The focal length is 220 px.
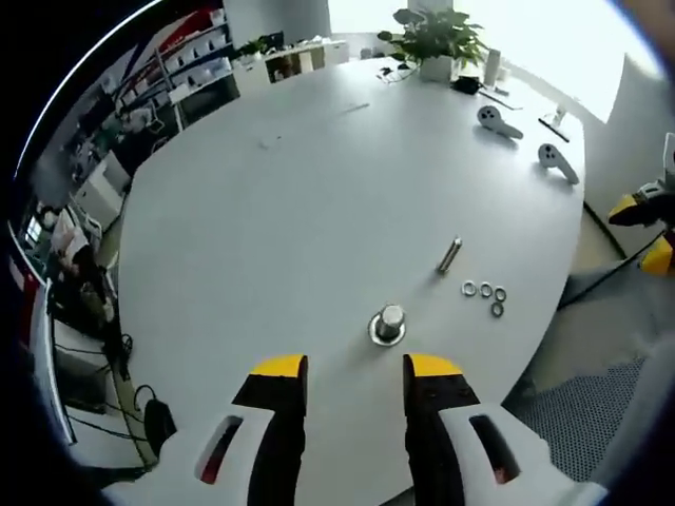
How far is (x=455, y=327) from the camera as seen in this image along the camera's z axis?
0.209 metres

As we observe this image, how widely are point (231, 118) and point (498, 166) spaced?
76.2cm

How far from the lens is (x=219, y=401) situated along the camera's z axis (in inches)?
7.06

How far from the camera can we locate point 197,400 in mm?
177

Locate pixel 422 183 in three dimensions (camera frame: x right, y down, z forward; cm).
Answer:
(10.7, -11.1, 31.4)

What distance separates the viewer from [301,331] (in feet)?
0.721

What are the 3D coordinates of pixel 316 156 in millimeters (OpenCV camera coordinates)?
(-62, -179, 366)

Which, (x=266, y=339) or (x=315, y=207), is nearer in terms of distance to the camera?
(x=266, y=339)

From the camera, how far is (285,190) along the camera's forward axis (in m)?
0.327

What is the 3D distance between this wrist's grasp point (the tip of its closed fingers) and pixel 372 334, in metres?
0.081

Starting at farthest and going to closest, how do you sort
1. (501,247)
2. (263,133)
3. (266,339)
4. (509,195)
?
(263,133) → (509,195) → (501,247) → (266,339)

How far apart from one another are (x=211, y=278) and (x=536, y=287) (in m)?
0.433

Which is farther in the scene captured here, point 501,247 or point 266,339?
point 501,247

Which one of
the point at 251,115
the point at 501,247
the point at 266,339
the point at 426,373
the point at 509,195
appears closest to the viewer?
the point at 426,373

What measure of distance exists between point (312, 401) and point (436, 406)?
0.549 ft

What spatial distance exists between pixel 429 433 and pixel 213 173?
51.5cm

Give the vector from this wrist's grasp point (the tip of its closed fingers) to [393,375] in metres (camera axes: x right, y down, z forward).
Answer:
(0.043, 0.064, 0.067)

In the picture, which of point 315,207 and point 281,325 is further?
point 315,207

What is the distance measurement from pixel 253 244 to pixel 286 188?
0.352 feet

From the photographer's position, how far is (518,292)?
218 millimetres

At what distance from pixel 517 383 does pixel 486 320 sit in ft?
0.287

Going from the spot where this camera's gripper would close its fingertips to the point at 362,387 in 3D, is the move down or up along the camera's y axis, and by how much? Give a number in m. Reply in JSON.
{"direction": "down", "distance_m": 0.074}

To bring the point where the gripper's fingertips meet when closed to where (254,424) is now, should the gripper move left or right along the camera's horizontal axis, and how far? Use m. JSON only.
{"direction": "left", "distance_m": 0.028}

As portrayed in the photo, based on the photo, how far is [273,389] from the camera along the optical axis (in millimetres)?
73

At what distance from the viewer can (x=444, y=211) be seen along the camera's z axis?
0.285 metres

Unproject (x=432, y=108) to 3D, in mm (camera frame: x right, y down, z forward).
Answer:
(214, -394, 465)

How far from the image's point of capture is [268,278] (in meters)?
0.253
